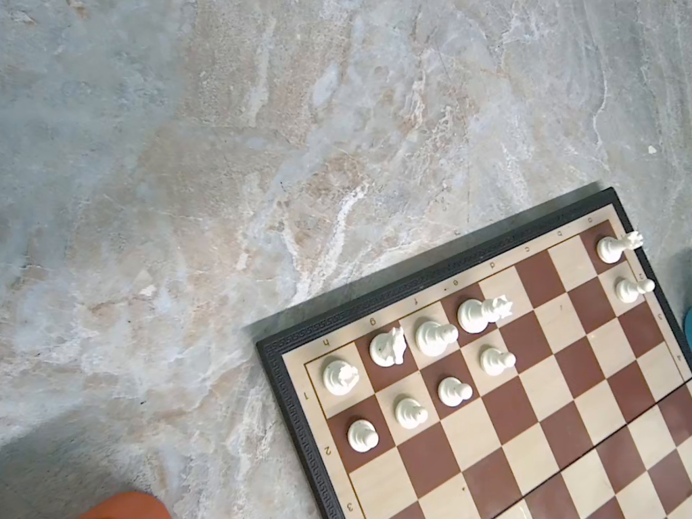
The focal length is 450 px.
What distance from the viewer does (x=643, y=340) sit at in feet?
1.04

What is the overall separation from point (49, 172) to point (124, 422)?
137 millimetres

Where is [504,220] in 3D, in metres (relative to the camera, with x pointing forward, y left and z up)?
(0.331, -0.117, 0.026)

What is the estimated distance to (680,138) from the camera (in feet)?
1.29

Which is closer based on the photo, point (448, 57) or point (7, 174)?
point (7, 174)

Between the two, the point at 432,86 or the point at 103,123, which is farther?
the point at 432,86

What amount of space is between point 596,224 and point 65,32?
1.216ft

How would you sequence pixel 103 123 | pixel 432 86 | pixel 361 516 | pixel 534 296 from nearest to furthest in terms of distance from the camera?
pixel 361 516 < pixel 103 123 < pixel 534 296 < pixel 432 86

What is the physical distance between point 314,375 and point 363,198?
116 millimetres

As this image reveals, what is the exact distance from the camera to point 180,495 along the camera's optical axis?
244 millimetres

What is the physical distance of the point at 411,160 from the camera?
0.33 meters

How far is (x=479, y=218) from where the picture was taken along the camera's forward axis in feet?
1.07

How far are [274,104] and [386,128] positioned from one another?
0.08 m

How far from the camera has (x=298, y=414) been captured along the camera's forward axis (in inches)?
9.91

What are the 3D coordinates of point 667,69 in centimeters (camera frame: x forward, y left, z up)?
(41.0, -29.5, 16.2)

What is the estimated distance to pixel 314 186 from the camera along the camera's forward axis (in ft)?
1.00

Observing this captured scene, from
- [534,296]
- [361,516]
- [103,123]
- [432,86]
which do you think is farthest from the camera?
[432,86]

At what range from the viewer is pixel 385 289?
28.3cm

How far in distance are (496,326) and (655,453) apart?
142 millimetres

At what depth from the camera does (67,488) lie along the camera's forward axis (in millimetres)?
235

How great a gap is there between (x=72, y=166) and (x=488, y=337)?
266 mm

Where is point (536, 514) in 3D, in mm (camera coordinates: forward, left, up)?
(268, -117, -147)
